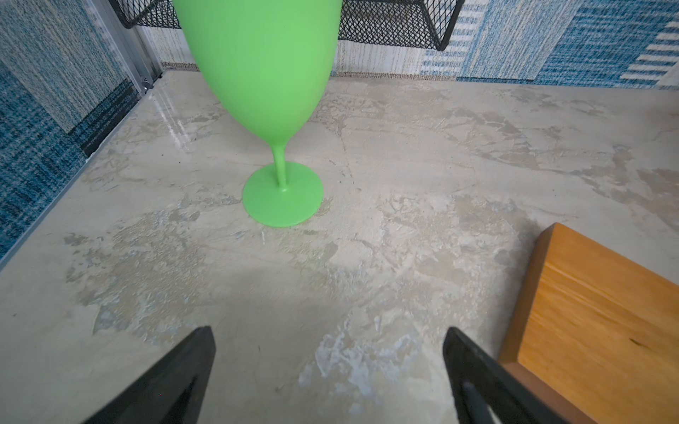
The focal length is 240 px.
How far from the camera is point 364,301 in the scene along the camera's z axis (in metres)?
0.168

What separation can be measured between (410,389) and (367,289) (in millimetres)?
58

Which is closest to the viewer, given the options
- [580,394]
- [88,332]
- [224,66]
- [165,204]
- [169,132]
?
[224,66]

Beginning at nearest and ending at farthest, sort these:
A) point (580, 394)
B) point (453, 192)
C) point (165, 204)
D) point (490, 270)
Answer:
point (580, 394)
point (490, 270)
point (165, 204)
point (453, 192)

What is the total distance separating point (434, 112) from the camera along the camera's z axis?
313 mm

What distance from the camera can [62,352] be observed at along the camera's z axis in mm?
144

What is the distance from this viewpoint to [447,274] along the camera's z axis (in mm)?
183

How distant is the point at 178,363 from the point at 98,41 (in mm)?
438

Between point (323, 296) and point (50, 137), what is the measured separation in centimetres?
34.8

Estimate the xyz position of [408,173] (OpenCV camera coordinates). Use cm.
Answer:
(8.5, -3.0, 24.5)

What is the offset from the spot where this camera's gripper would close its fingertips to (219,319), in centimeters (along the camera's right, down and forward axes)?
(-7.0, 2.1, 6.4)

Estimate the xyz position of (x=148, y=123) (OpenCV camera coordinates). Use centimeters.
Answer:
(-20.7, -8.9, 27.8)

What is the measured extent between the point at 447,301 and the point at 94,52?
0.488 meters

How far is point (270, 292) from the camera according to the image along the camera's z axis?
0.170 meters

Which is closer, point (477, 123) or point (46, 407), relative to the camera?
point (46, 407)

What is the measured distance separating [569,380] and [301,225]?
187 millimetres

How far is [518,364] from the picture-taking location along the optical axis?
136 mm

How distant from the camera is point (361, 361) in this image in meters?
0.147

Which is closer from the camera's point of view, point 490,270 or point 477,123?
point 490,270

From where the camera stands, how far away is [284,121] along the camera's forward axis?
0.449 ft

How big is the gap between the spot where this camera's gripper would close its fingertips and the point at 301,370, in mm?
67

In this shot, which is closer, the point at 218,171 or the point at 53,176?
the point at 218,171

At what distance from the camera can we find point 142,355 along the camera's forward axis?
145 millimetres

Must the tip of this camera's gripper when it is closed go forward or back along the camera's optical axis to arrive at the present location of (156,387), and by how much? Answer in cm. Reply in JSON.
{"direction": "back", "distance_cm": 3.1}

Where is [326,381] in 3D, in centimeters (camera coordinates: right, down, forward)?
(0.1, 9.8, 14.1)

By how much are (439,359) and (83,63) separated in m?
0.482

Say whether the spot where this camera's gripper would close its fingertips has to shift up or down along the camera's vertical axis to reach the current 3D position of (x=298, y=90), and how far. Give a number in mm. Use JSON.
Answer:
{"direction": "up", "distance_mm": 106}
